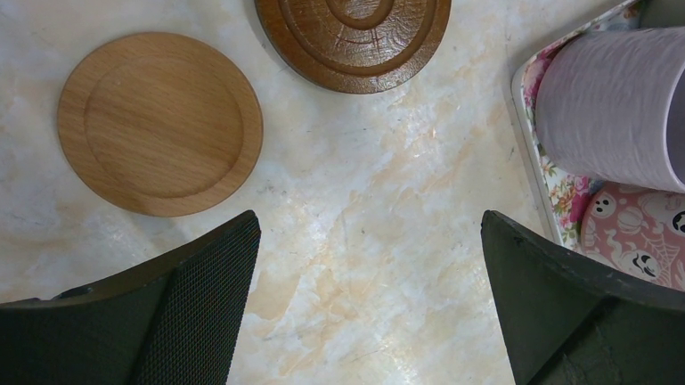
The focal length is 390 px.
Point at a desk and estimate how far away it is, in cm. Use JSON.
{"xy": [387, 251], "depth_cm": 25.5}
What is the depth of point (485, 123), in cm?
26.1
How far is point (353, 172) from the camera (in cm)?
23.4
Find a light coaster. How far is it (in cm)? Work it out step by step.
Pixel: (159, 124)
Edges: (138, 212), (182, 35)
Apparent span = √((182 - 138)² + (212 - 35)²) = 182 px
Physical span ≈ 8.9 cm
Distance = focal length · physical span / apparent span = 390 · 8.9 / 182 = 19.1 cm
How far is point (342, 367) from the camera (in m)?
0.262
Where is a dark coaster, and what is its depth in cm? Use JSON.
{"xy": [351, 15], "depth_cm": 20.7}
